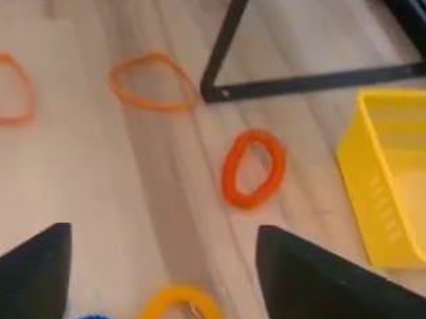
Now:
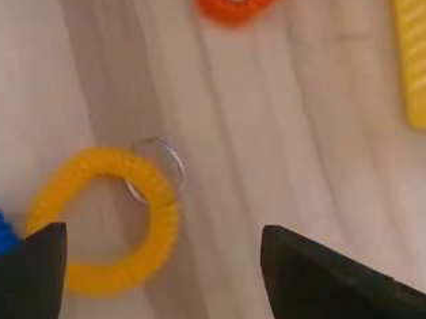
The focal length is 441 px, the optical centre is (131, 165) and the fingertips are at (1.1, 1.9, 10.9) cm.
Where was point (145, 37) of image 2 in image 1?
[195, 218]
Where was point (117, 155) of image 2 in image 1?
[184, 287]
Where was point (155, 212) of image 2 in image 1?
out of view
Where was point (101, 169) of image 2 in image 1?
[176, 298]
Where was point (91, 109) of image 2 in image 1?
[165, 260]
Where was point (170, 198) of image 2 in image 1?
[219, 315]
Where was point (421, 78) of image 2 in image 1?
[370, 235]
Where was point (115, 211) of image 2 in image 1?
out of view
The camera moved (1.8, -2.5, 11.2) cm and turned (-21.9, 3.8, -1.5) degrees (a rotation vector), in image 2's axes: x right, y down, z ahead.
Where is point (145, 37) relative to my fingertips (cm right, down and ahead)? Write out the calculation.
Match in image 1: (195, 218)
Lens distortion: small
Without the rotation = (195, 218) rotated by (21.9, -3.8, 1.5) degrees = (167, 48)
Parallax in x = 167 - 145 = 22 px
Pixels from centre = 167 - 131 = 36 px
Depth = (focal length × move right - pixels from centre × move ahead) / parallax = (441 × 1.8 - 36 × 11.2) / 22 = (793.8 - 403.2) / 22 = 390.6 / 22 = 17.8 cm
Right of the camera = (x - centre x) × depth / focal length = (145 - 131) × 17.8 / 441 = 0.6 cm
Down from the camera = (y - centre y) × depth / focal length = (37 - 165) × 17.8 / 441 = -5.2 cm
From the fingertips = (right, down, depth) - fingertips = (0.6, -5.2, 17.8) - (1.1, 1.9, 10.9) = (-0.5, -7.1, 6.9) cm
If I closed now, would that point be between the fingertips? no
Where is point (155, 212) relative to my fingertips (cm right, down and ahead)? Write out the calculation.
Match in image 1: out of view, so can't triangulate
Depth by eye ≈ 15.4 cm
Right of the camera = (x - centre x) × depth / focal length = (155 - 131) × 15.4 / 441 = 0.8 cm
Down from the camera = (y - centre y) × depth / focal length = (212 - 165) × 15.4 / 441 = 1.6 cm
From the fingertips = (right, down, depth) - fingertips = (0.8, 1.6, 15.4) - (1.1, 1.9, 10.9) = (-0.3, -0.3, 4.5) cm
If I closed now, would that point be between the fingertips? no
